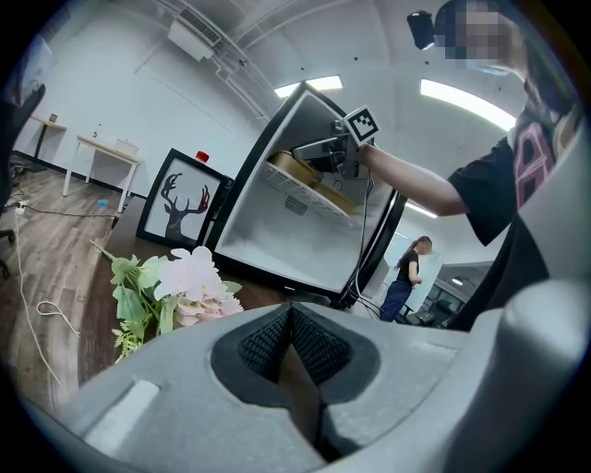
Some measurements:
lens-to-container @ (295, 167) distance (meters)	0.32
